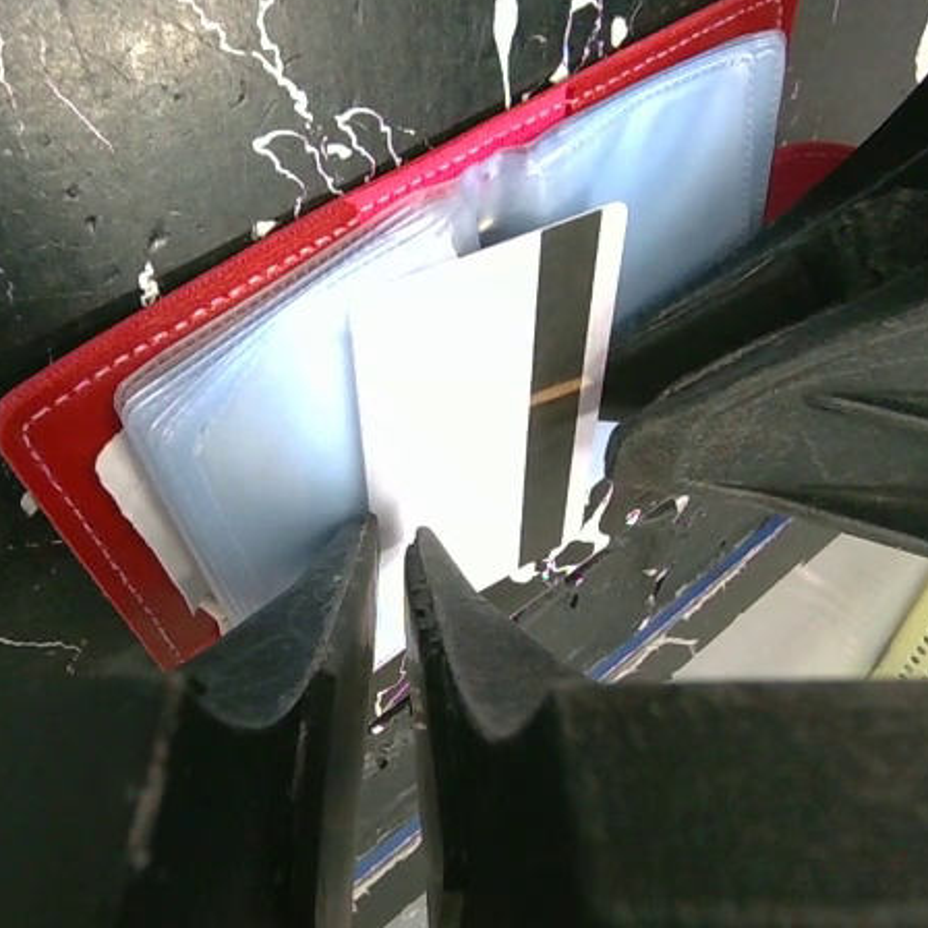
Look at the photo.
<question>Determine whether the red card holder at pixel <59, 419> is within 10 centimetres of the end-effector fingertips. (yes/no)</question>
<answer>yes</answer>
